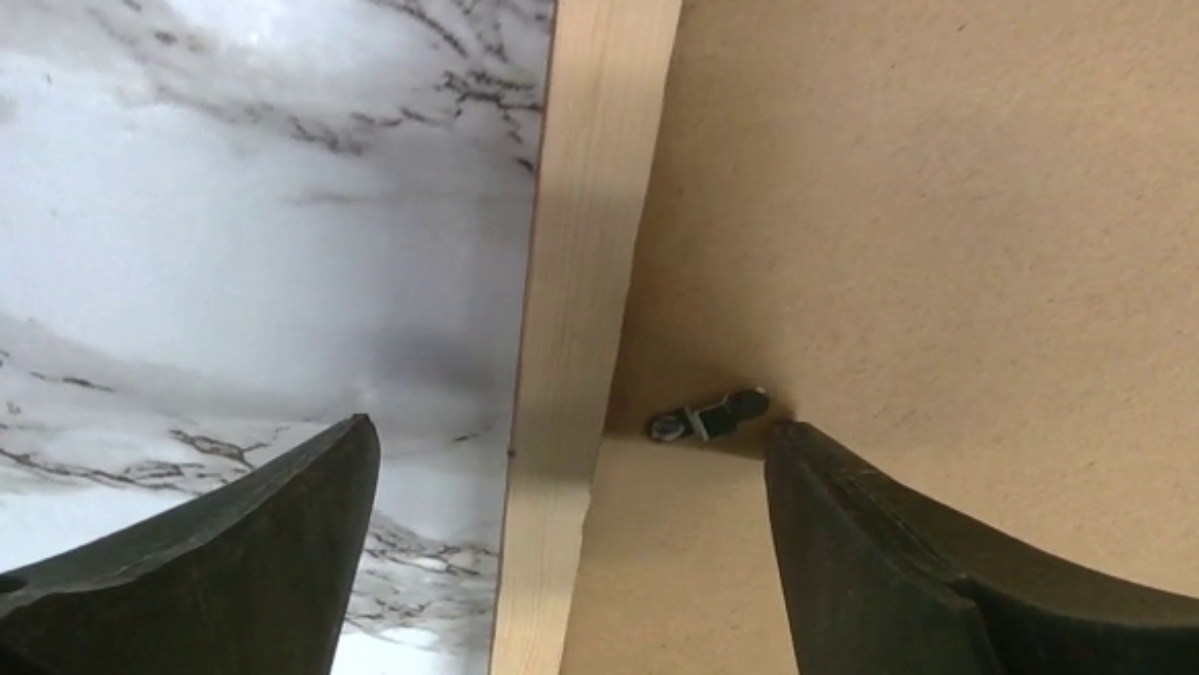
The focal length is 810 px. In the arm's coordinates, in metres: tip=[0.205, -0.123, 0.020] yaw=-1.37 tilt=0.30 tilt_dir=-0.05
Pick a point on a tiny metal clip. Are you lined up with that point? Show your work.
Tiny metal clip: at (704, 418)
Going straight down, the gripper lands at: (575, 442)
Error right in the image ≈ 0.025 m
Error up in the image ≈ 0.002 m
Image right, in the arm's axes = (cos(yaw), sin(yaw)) = (cos(-1.37), sin(-1.37)) = (0.199, -0.980)
Image up, in the arm's axes = (-sin(yaw), cos(yaw)) = (0.980, 0.199)
Move = error right * image right + error up * image up = 0.025 * (0.199, -0.980) + 0.002 * (0.980, 0.199) = (0.007, -0.024) m
New position = tip + move = (0.205, -0.123) + (0.007, -0.024) = (0.212, -0.147) m
Distance to move = sqrt(0.007^2 + (-0.024)^2) = 0.025 m
Lined up (within 0.02 m)? 0.025 >= 0.02, so no
